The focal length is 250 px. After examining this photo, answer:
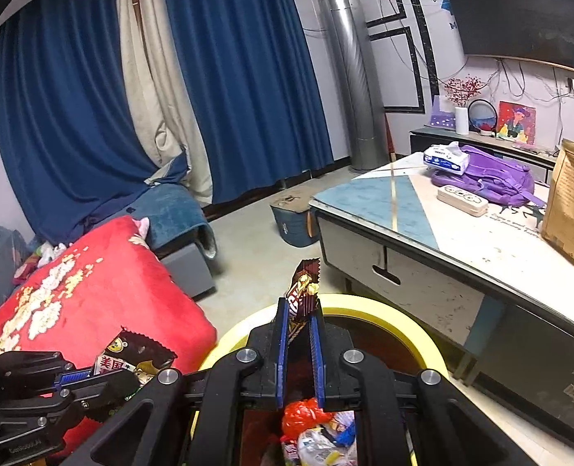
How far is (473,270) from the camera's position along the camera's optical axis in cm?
38.8

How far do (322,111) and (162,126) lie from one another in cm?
134.2

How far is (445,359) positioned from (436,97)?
1899mm

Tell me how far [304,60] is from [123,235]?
2.012 metres

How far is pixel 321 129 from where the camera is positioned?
211.9cm

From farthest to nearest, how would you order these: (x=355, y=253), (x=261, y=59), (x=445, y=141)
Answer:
(x=261, y=59) > (x=445, y=141) > (x=355, y=253)

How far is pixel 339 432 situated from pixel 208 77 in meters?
2.070

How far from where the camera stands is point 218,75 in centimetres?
159.2

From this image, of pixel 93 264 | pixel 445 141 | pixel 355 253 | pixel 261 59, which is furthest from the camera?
pixel 261 59

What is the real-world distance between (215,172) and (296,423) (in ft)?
6.098

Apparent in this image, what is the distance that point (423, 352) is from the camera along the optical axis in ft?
0.696

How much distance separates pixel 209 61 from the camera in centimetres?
152.2

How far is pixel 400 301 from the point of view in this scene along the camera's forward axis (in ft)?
2.127

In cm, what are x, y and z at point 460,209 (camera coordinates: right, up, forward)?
(46.8, 6.9, 56.6)

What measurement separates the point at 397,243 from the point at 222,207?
1724 mm

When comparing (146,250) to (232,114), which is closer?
(146,250)

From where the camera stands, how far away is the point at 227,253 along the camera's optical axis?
60.20 inches

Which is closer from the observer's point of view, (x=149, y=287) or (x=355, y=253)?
(x=149, y=287)

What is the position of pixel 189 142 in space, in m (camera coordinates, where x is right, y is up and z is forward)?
(-0.702, 0.655, 1.642)

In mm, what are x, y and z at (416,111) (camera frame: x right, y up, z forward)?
(1107, 1074, 1800)

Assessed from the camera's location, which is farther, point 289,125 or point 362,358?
point 289,125

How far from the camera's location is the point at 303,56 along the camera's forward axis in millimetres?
1769

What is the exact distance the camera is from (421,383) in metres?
0.060
